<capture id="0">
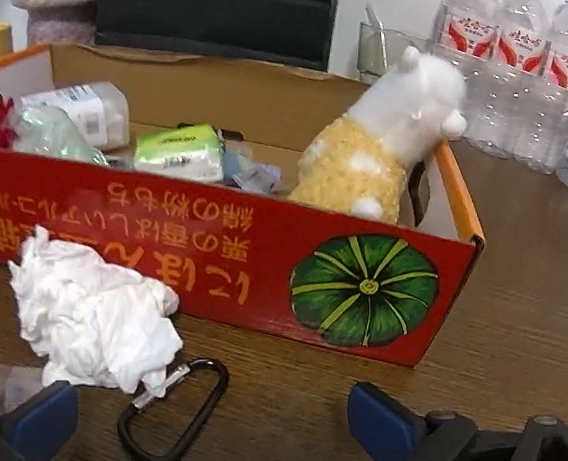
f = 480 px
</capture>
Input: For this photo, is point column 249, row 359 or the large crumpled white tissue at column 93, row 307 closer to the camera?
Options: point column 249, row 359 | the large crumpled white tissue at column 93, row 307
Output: the large crumpled white tissue at column 93, row 307
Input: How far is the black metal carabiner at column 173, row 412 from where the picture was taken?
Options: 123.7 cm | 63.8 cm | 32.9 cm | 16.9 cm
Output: 16.9 cm
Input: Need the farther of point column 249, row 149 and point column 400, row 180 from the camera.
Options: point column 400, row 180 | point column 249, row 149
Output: point column 249, row 149
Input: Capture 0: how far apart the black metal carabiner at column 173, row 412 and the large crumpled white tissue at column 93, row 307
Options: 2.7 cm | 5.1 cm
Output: 5.1 cm
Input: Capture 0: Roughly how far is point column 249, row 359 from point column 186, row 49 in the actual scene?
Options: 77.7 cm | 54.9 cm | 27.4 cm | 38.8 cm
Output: 38.8 cm
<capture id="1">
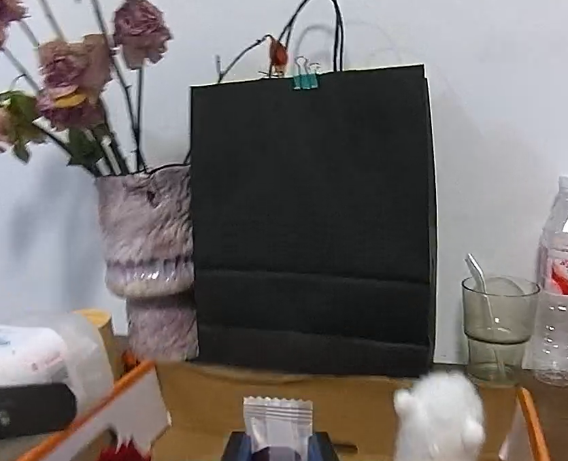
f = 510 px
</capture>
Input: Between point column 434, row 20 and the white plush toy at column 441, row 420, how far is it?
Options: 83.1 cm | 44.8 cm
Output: 44.8 cm
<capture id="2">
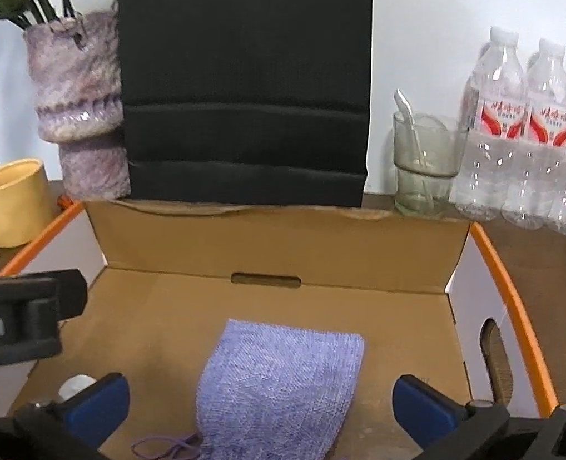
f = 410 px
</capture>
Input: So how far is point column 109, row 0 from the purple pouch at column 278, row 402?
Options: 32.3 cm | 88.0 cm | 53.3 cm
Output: 53.3 cm
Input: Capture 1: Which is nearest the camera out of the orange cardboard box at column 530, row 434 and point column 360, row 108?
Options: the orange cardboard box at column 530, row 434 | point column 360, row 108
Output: the orange cardboard box at column 530, row 434
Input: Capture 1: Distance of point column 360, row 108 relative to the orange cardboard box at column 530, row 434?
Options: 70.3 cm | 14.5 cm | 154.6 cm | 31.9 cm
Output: 31.9 cm
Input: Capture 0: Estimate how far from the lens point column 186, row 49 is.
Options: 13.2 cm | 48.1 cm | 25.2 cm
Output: 48.1 cm
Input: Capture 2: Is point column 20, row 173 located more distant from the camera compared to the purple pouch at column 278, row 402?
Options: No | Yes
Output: Yes
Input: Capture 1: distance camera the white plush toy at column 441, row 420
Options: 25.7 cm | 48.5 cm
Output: 25.7 cm
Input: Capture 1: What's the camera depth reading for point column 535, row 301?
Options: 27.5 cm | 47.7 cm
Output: 47.7 cm
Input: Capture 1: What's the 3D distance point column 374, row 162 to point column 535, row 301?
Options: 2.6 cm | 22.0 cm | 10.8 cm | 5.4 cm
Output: 22.0 cm
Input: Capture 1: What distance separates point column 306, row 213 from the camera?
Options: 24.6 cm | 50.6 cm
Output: 50.6 cm
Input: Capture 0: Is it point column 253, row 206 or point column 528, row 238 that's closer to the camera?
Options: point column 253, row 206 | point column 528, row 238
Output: point column 253, row 206
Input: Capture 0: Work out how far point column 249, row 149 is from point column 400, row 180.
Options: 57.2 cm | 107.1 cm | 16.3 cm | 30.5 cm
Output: 16.3 cm
